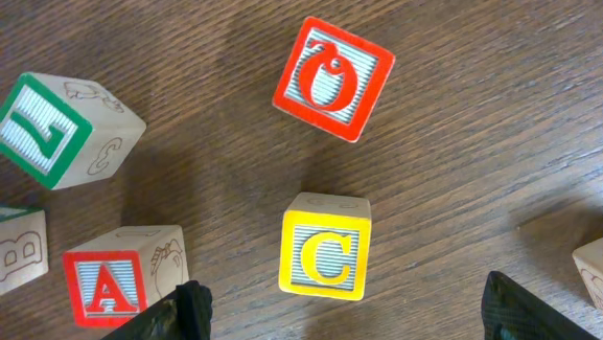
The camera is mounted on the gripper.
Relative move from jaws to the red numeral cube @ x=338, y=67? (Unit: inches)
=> 0.1 inches to the right, 2.2 inches up, 1.5 inches forward
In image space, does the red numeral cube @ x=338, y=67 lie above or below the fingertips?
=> above
